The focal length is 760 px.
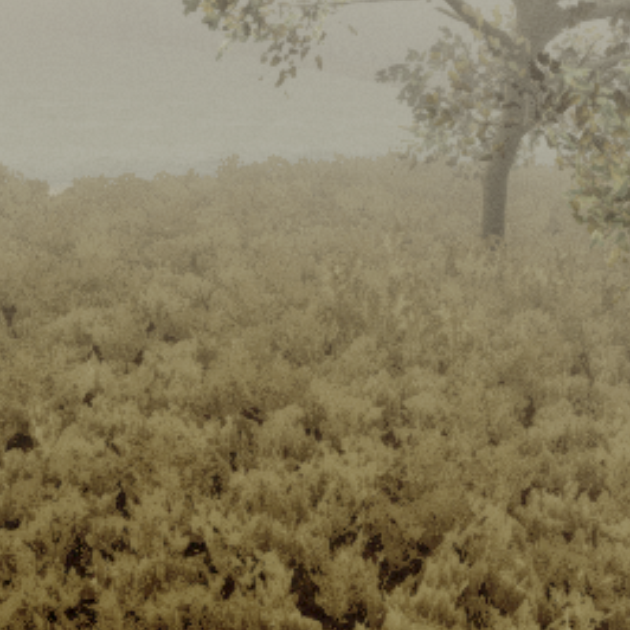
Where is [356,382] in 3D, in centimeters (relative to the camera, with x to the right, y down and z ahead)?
(46, 70, 785)

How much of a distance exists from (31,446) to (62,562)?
1810 millimetres

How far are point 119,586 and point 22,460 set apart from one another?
221 cm

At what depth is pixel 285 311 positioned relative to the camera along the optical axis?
961cm

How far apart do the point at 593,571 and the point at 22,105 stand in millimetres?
32503

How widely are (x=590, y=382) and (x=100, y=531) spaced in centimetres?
579

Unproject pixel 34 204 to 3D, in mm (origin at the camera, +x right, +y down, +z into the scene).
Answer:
(-5051, -2000, 14293)

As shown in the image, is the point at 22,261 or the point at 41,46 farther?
the point at 41,46

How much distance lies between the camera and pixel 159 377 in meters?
8.35

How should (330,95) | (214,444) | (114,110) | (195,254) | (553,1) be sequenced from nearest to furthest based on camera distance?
(214,444) → (553,1) → (195,254) → (114,110) → (330,95)

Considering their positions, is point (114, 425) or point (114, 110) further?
point (114, 110)

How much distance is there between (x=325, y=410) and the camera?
7.43 meters

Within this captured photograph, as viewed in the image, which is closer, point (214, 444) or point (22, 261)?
point (214, 444)

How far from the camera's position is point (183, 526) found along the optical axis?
19.5 feet

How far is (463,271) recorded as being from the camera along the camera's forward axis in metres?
11.1

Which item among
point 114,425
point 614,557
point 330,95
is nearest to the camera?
point 614,557

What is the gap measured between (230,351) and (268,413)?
1.39m

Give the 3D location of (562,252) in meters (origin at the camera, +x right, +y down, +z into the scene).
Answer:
(3.93, -0.99, 11.68)

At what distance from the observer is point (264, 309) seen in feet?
31.2

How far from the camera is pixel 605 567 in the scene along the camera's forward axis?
550cm

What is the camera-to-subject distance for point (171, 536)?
5758 millimetres
